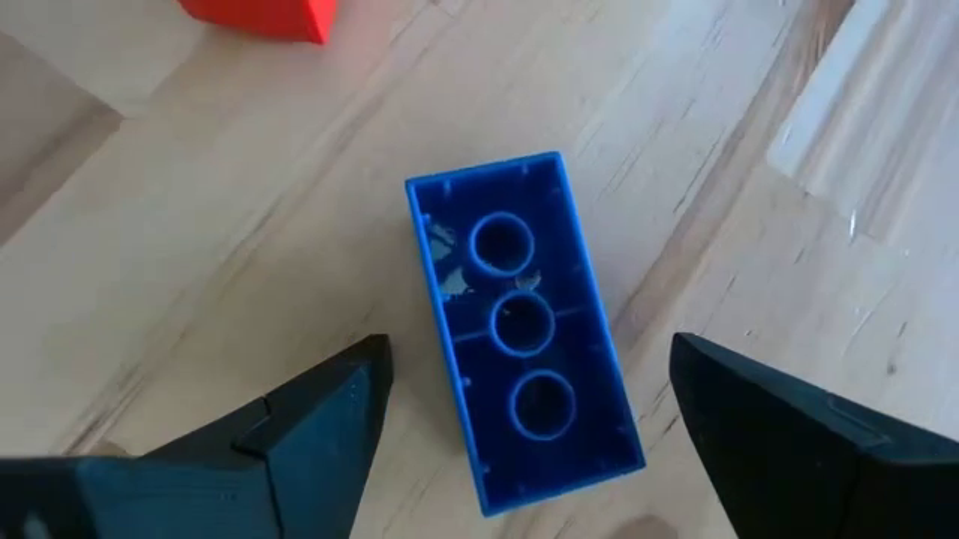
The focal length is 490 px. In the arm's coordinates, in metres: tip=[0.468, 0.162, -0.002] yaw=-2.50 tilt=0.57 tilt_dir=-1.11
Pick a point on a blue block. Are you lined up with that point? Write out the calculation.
Blue block: pixel (523, 345)
Going straight down, the gripper lands at: (536, 354)
Gap right in the image ≈ -0.007 m
Gap up in the image ≈ 0.001 m
Image right, in the arm's axes = (cos(yaw), sin(yaw)) = (cos(-2.50), sin(-2.50)) = (-0.801, -0.598)
Image up, in the arm's axes = (-sin(yaw), cos(yaw)) = (0.598, -0.801)
Move = gap right * image right + gap up * image up = -0.007 * (-0.801, -0.598) + 0.001 * (0.598, -0.801) = (0.006, 0.003) m
Target = tip + move = (0.468, 0.162) + (0.006, 0.003) = (0.474, 0.165) m
Distance to move = sqrt(0.006^2 + 0.003^2) = 0.007 m
Lined up (within 0.02 m)? 0.007 < 0.02, so yes
